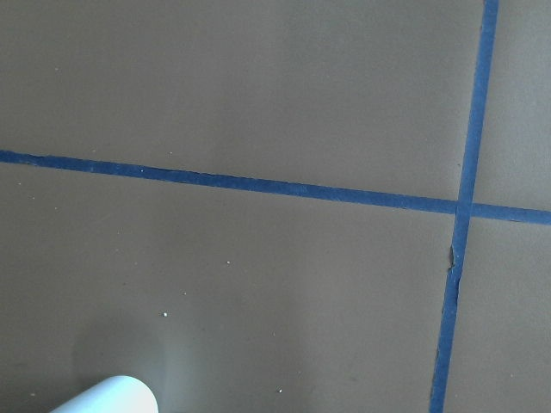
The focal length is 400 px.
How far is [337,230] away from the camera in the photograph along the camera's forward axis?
301 millimetres

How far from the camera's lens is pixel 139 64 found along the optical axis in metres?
0.31

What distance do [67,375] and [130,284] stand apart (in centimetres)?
9.4

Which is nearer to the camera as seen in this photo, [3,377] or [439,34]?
[439,34]

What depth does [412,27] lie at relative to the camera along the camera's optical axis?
291 mm

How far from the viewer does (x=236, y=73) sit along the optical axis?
30.5 centimetres

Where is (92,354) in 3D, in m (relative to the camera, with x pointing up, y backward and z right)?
(-0.122, -0.323, -0.150)

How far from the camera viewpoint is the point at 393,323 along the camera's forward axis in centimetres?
30.0

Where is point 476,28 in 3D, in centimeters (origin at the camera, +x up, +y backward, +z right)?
(12.8, -28.7, 14.5)

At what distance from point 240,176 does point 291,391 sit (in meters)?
0.17

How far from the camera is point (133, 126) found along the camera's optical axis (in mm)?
314

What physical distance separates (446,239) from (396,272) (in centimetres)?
4.4

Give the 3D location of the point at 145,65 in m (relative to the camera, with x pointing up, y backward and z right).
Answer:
(0.109, -0.311, -0.102)

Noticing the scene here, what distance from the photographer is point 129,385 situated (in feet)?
0.99

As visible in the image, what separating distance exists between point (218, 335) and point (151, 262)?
0.256 ft

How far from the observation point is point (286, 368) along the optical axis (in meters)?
0.31

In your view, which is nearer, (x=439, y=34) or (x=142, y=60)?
(x=439, y=34)

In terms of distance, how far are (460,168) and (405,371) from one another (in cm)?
15.7

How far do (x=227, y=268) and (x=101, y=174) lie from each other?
4.96 inches

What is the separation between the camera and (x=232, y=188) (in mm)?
308

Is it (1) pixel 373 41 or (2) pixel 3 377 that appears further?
(2) pixel 3 377
